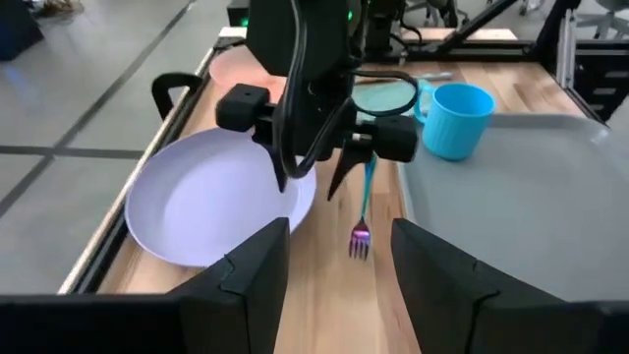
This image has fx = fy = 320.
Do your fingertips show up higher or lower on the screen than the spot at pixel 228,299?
The fingertips are higher in the frame.
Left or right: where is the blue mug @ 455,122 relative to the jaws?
Easy: right.
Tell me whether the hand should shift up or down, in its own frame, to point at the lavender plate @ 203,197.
Go down.
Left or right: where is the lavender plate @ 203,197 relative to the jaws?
Looks like left.
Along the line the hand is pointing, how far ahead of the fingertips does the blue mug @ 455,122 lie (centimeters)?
34.8 cm along the approach axis.
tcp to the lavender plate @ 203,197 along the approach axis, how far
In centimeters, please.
32.1 cm more.
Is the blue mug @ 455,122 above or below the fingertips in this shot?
The blue mug @ 455,122 appears above the fingertips in the shot.
